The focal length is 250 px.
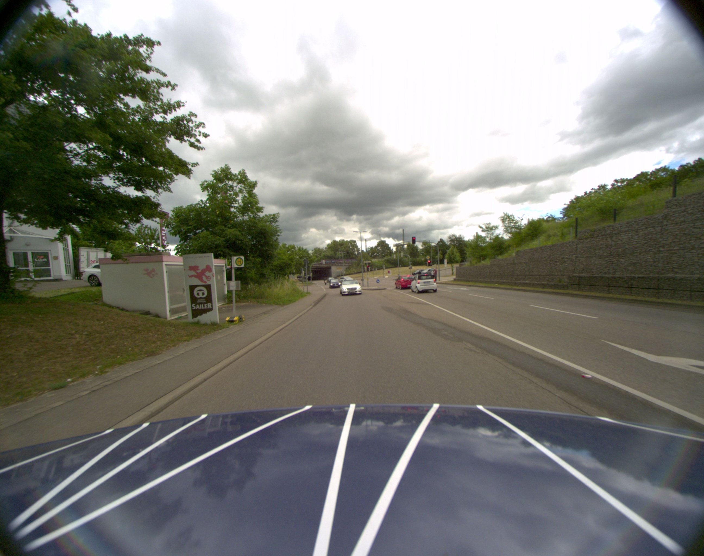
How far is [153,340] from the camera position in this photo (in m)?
6.39

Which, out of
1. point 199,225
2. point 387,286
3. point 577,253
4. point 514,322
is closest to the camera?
point 514,322

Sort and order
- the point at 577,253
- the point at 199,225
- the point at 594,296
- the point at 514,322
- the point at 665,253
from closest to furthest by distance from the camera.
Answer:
the point at 514,322, the point at 665,253, the point at 594,296, the point at 577,253, the point at 199,225

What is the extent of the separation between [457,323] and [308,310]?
25.4ft

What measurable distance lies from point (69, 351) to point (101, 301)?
667 cm

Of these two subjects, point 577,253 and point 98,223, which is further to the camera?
point 577,253

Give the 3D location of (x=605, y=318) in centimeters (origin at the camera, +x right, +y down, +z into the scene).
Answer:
(802, 121, 788)

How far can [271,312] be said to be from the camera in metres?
12.9

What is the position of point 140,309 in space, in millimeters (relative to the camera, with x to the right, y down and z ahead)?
(-8593, 1174, 9987)

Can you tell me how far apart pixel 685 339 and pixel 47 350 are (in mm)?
13322

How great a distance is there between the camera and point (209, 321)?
831 centimetres

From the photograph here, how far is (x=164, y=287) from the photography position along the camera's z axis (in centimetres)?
1002

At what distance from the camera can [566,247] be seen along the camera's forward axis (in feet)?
47.5

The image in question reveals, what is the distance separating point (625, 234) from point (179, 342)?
1779 cm

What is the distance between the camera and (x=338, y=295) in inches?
981

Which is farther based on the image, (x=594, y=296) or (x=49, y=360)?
(x=594, y=296)

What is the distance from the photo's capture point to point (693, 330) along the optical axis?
6.10 metres

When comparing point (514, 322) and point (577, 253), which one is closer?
point (514, 322)

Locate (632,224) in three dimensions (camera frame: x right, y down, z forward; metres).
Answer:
(12.19, -2.47, 10.79)

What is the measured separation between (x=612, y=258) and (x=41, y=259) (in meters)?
37.0

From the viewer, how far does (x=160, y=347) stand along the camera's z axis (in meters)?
6.07

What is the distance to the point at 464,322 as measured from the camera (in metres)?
8.36

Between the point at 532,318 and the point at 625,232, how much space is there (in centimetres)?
734
